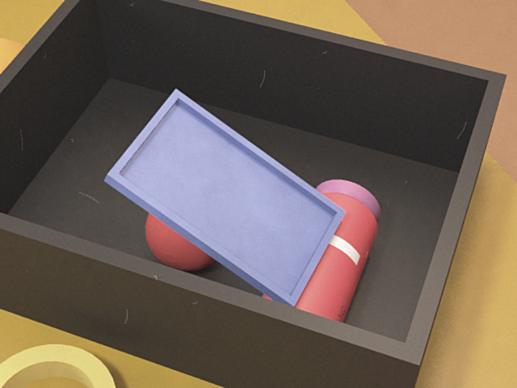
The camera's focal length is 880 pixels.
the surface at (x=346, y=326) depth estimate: 581mm
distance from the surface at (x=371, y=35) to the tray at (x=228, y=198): 378mm
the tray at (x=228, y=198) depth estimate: 671mm
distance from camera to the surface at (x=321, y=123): 851mm
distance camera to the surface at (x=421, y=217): 796mm
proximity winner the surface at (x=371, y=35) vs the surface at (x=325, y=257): the surface at (x=325, y=257)
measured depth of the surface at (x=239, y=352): 636mm
